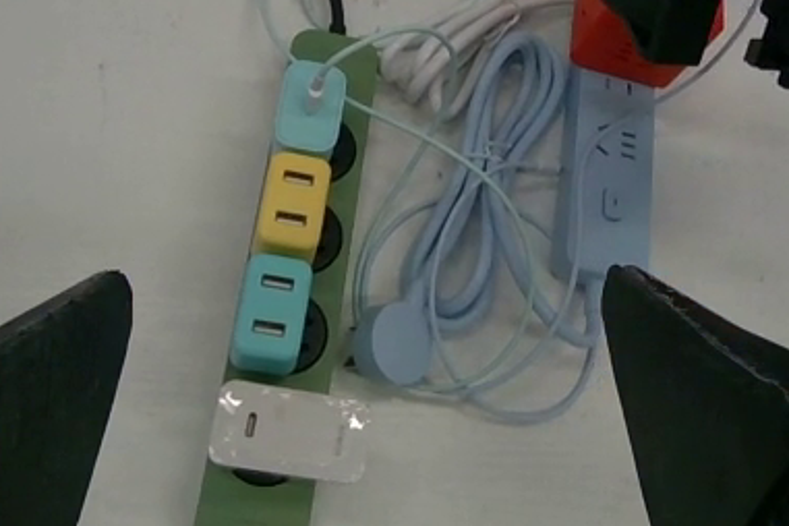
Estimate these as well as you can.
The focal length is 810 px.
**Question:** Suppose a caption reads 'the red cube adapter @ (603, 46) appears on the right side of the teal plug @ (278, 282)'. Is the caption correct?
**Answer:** Yes.

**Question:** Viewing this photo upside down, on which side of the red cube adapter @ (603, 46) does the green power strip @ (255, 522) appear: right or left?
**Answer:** Right.

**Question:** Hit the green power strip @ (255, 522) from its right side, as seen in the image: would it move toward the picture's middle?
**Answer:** No.

